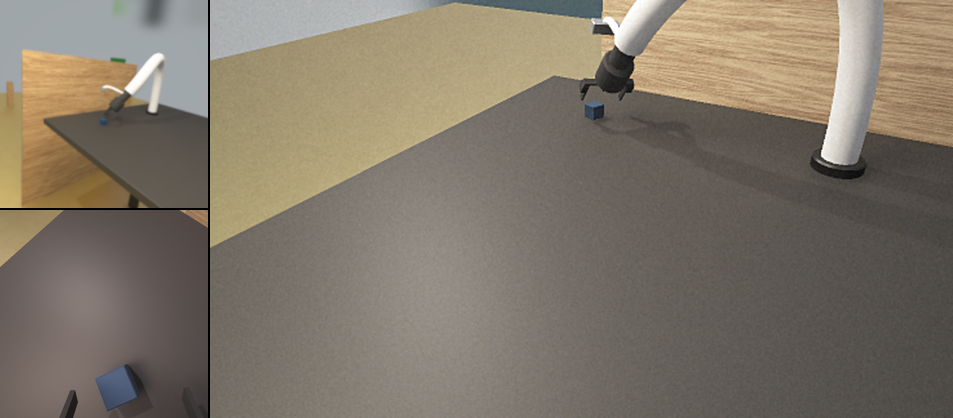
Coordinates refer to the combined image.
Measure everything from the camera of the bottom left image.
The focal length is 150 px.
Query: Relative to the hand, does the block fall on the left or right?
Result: left
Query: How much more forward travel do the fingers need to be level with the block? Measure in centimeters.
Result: 1.2cm
